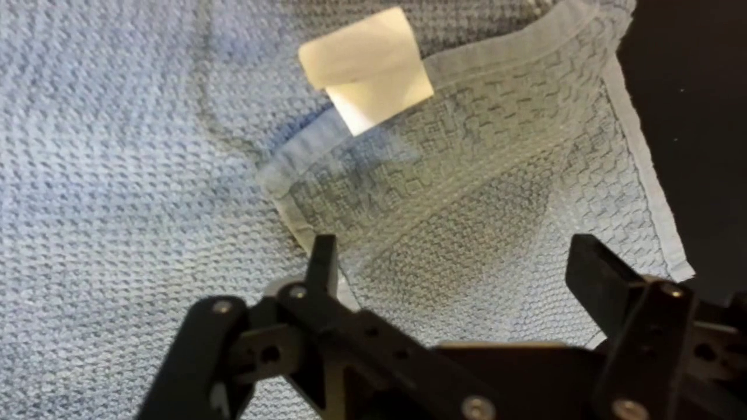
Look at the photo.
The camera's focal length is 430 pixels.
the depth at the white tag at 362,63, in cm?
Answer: Around 13.8 cm.
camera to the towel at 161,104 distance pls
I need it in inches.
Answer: I'd say 5.8 in.
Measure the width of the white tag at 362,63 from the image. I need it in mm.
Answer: 35 mm
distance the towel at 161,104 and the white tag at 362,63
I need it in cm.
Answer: They're about 7.0 cm apart.
